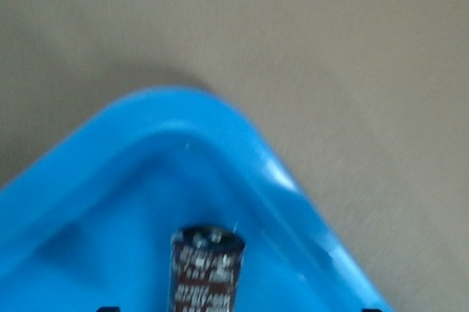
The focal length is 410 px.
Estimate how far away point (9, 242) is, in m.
0.14
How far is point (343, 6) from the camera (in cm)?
16.7
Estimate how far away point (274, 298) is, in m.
0.19
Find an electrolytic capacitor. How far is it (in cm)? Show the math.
Location: (205, 251)
Edge pixels: (168, 304), (232, 309)
Size in pixels = √((232 − 168)² + (309 − 304)²) = 64 px
Physical size ≈ 2.5 cm
Distance = focal length × physical size / size in pixels = 410 × 2.5 / 64 = 16.0 cm
